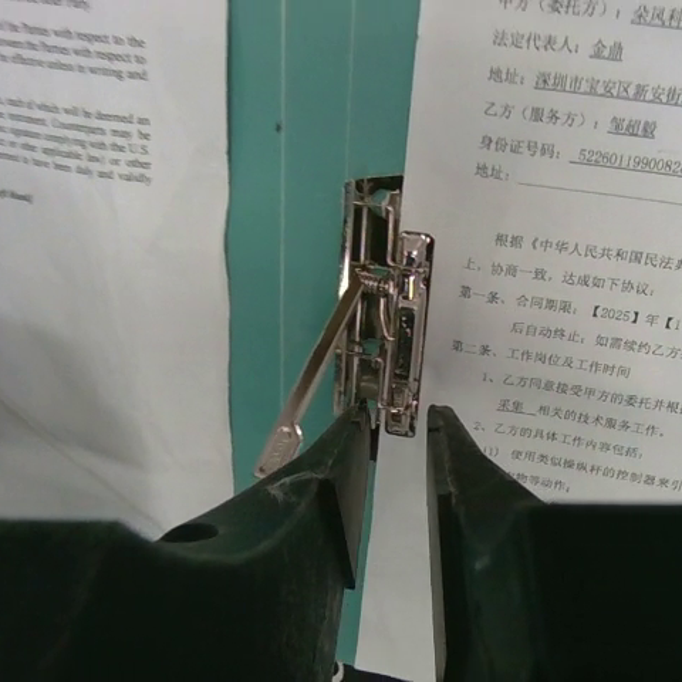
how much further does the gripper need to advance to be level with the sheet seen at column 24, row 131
~98 mm

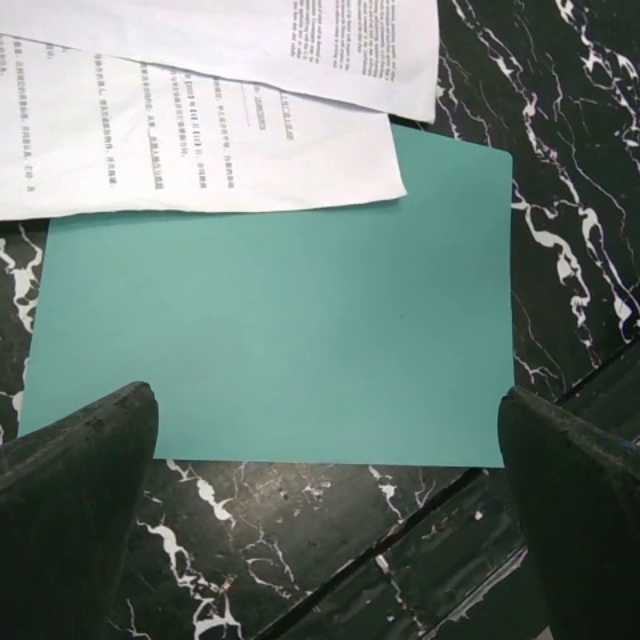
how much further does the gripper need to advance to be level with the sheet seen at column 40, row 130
~217 mm

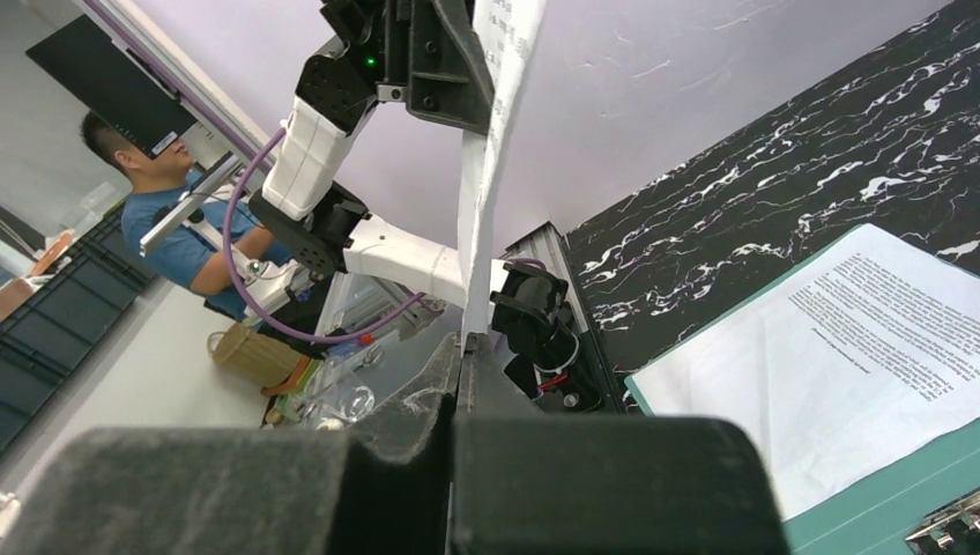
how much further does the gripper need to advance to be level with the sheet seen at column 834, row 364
~146 mm

